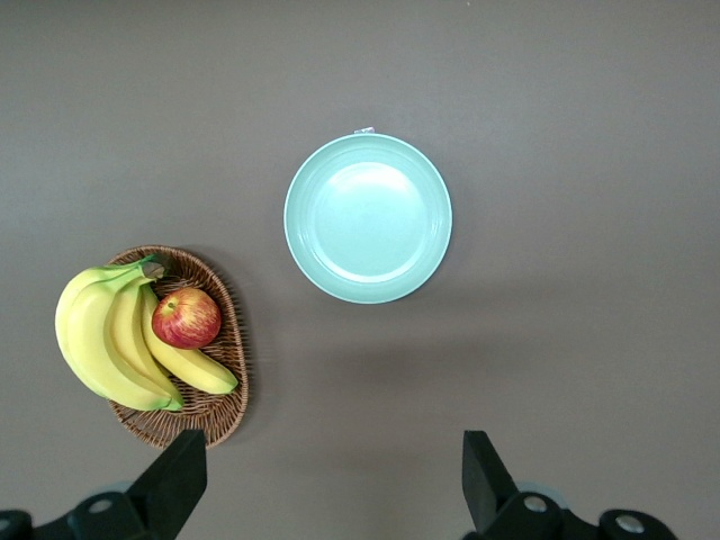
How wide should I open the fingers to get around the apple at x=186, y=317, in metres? 0.076 metres
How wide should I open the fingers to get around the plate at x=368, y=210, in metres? 0.195 metres
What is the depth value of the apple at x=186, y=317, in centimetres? 50.5 centimetres
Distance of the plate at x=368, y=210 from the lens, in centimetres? 52.7 centimetres
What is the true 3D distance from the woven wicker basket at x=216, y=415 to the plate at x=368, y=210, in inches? 13.3 inches
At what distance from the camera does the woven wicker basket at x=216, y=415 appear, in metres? 0.580 metres
